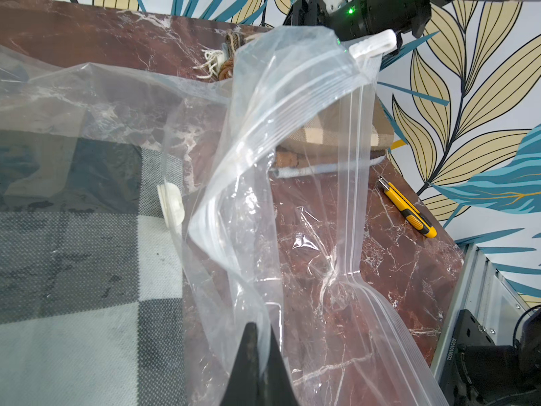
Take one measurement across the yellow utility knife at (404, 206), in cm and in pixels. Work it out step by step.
Real size ≈ 15.4 cm
Opposite edges: (378, 180), (434, 236)
Apparent size = √((434 - 378)² + (236 - 180)²) = 79 px
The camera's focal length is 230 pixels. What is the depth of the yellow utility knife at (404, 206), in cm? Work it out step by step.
Distance = focal length · real size / apparent size = 230 · 15.4 / 79 = 44.8 cm
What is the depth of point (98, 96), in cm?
29.1
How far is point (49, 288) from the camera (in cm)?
18.5
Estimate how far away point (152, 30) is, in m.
0.397
